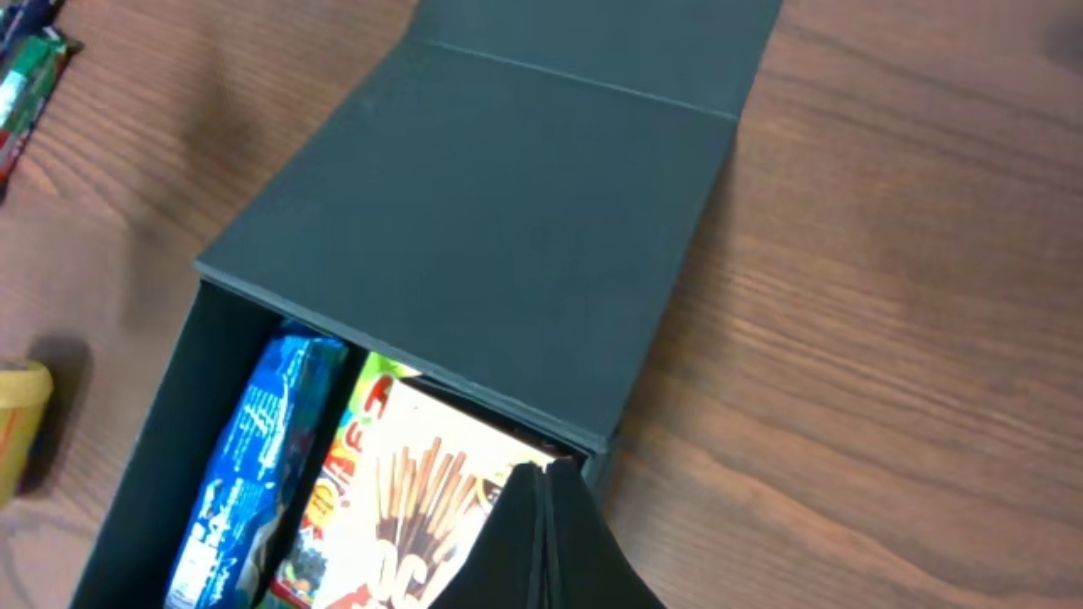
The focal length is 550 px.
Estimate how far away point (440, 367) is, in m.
0.214
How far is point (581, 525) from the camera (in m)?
0.069
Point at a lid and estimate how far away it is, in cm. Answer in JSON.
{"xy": [467, 229], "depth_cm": 24.9}
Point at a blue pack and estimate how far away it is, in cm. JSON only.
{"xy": [264, 440], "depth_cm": 27.2}
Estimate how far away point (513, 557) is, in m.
0.062
